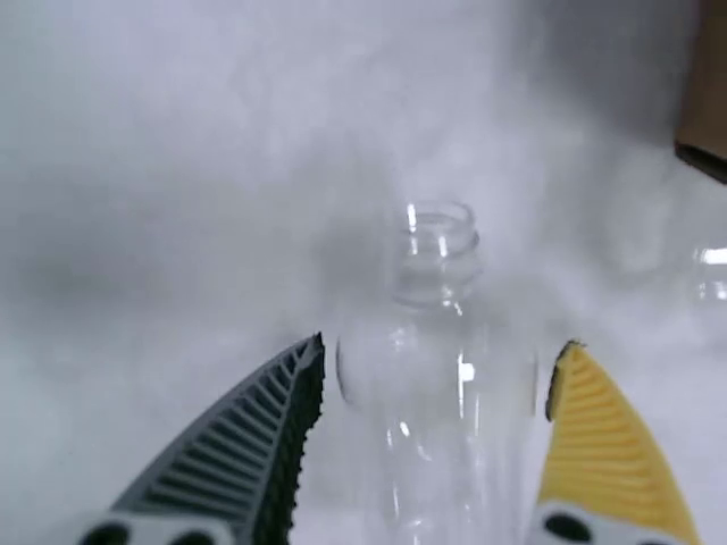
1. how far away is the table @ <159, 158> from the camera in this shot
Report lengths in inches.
4.5 inches.
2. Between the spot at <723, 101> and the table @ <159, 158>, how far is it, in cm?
11.4 centimetres.
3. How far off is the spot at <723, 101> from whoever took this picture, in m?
0.094 metres.
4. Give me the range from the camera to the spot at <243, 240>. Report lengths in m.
0.123 metres.
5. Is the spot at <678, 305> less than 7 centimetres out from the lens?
No.
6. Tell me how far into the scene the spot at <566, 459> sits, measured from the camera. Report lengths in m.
0.090 metres.
